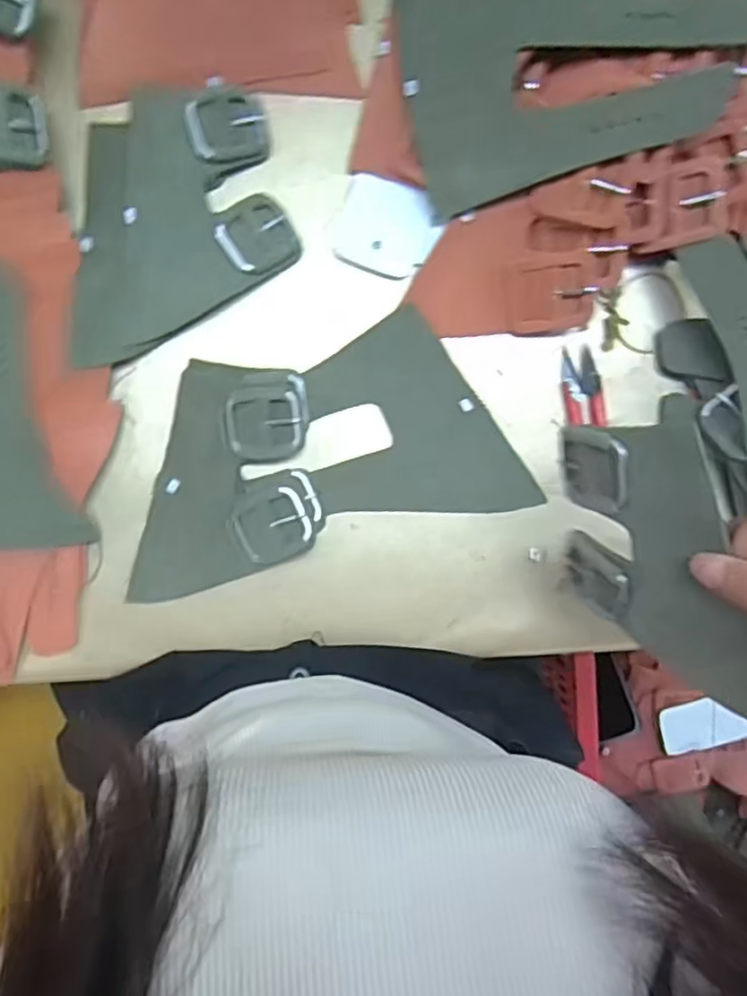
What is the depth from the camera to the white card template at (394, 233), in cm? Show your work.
Opposite edges: (339, 211), (434, 246)
True size across the line of sight: about 6.5 cm
Size in the image = sqrt((434 - 339)^2 + (246 - 211)^2) = 101 px
Focal length: about 670 px
Distance from the camera = focal length * true size / size in the image = 670 * 6.5 / 101 = 43.1 cm
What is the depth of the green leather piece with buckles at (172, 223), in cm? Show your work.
Opposite edges: (138, 91), (138, 356)
True size across the line of sight: about 16.4 cm
Size in the image = 356 - 91 = 265 px
Distance from the camera = focal length * true size / size in the image = 670 * 16.4 / 265 = 41.5 cm
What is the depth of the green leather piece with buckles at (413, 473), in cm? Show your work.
Opposite edges: (127, 594), (540, 489)
True size across the line of sight: about 27.2 cm
Size in the image = sqrt((540 - 127)^2 + (594 - 489)^2) = 426 px
Distance from the camera = focal length * true size / size in the image = 670 * 27.2 / 426 = 42.8 cm
